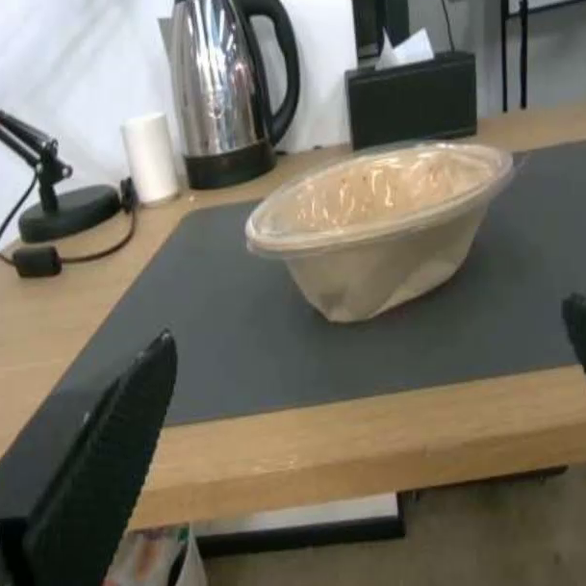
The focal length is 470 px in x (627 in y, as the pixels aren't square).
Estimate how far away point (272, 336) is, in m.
0.349
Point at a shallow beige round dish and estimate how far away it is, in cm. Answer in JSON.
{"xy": [368, 230], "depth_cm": 27.9}
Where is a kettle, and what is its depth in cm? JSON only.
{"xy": [230, 129], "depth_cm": 71.2}
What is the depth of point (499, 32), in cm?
251.1
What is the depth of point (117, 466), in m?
0.093
